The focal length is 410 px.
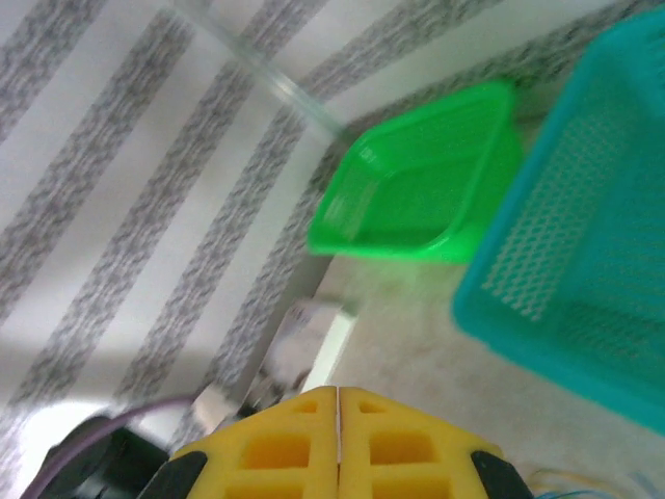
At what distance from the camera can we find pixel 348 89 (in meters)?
0.770

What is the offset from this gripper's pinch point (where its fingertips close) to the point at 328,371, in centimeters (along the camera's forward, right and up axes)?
(55.7, -0.7, -15.2)

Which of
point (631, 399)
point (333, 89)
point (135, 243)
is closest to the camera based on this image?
point (631, 399)

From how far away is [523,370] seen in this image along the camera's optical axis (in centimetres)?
41.5

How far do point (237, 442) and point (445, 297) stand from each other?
1.677 ft

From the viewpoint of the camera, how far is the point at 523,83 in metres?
0.570

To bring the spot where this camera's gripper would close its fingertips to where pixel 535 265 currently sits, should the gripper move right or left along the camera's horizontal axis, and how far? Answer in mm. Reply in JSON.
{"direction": "right", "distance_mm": 201}

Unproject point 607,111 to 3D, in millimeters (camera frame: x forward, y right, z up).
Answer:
(418, 284, 147)

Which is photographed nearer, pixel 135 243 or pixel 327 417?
pixel 327 417

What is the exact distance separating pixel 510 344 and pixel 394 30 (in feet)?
1.580

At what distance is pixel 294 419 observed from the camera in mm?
74

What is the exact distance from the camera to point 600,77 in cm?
41.0

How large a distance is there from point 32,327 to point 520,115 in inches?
32.99

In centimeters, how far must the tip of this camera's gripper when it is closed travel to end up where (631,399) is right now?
23.9

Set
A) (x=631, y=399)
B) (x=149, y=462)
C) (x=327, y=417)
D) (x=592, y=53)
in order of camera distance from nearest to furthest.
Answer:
(x=327, y=417) < (x=631, y=399) < (x=149, y=462) < (x=592, y=53)

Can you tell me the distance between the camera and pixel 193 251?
0.772m

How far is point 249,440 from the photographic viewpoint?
0.227 ft

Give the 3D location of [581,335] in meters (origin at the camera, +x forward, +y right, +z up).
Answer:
(0.382, 0.235, -0.077)

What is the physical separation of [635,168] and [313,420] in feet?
1.591

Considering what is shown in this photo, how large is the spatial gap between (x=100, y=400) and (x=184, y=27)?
2.239 feet

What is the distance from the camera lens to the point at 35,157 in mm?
639

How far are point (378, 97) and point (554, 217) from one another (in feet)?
1.461

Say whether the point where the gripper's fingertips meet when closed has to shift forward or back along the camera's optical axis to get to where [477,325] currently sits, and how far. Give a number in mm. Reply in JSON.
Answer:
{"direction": "forward", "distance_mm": 265}

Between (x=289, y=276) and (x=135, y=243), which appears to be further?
(x=289, y=276)

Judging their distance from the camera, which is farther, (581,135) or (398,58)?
(398,58)

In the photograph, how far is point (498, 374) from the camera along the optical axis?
434mm

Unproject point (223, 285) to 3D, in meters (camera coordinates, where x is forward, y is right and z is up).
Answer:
(0.804, -0.214, -0.062)
